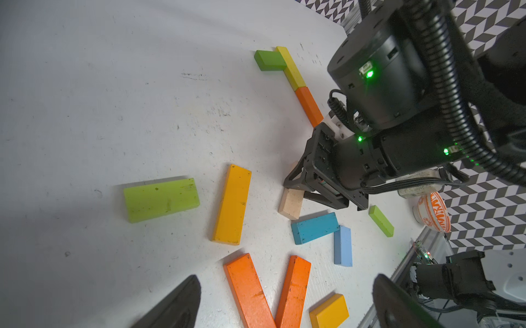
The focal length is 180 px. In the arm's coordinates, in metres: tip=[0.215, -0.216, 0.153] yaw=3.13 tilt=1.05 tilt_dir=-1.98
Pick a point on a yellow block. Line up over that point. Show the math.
Yellow block: at (229, 224)
Where the gripper would land: (205, 273)
Error right in the picture ~ 0.014 m
Error up in the picture ~ 0.047 m
Picture right, in the arm's axes = (cos(yaw), sin(yaw)) = (cos(3.13), sin(3.13)) = (-1.000, 0.012)
Picture up, in the arm's axes = (-sin(yaw), cos(yaw)) = (-0.012, -1.000)
Move = error right * picture right + error up * picture up = 0.014 * (-1.000, 0.012) + 0.047 * (-0.012, -1.000) = (-0.015, -0.047) m
Target = tip + move = (0.215, -0.216) + (-0.015, -0.047) = (0.200, -0.263) m
Length of the move = sqrt((-0.015)**2 + (-0.047)**2) = 0.049 m
Lined up before moving (within 0.02 m)? 0.049 >= 0.02, so no
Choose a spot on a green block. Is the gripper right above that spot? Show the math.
Green block: at (157, 199)
Where the gripper would land: (205, 273)
Error right in the picture ~ -0.060 m
Error up in the picture ~ 0.061 m
Picture right, in the arm's axes = (cos(yaw), sin(yaw)) = (cos(3.13), sin(3.13)) = (-1.000, 0.012)
Picture up, in the arm's axes = (-sin(yaw), cos(yaw)) = (-0.012, -1.000)
Move = error right * picture right + error up * picture up = -0.060 * (-1.000, 0.012) + 0.061 * (-0.012, -1.000) = (0.059, -0.062) m
Target = tip + move = (0.215, -0.216) + (0.059, -0.062) = (0.274, -0.278) m
Length of the move = sqrt(0.059**2 + (-0.062)**2) = 0.086 m
Lined up (within 0.02 m)? 0.086 >= 0.02, so no
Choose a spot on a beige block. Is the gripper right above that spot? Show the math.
Beige block: at (289, 210)
Where the gripper would land: (205, 273)
Error right in the picture ~ 0.104 m
Error up in the picture ~ 0.077 m
Picture right, in the arm's axes = (cos(yaw), sin(yaw)) = (cos(3.13), sin(3.13)) = (-1.000, 0.012)
Picture up, in the arm's axes = (-sin(yaw), cos(yaw)) = (-0.012, -1.000)
Move = error right * picture right + error up * picture up = 0.104 * (-1.000, 0.012) + 0.077 * (-0.012, -1.000) = (-0.105, -0.076) m
Target = tip + move = (0.215, -0.216) + (-0.105, -0.076) = (0.110, -0.292) m
Length of the move = sqrt((-0.105)**2 + (-0.076)**2) = 0.130 m
Lined up (within 0.02 m)? 0.130 >= 0.02, so no
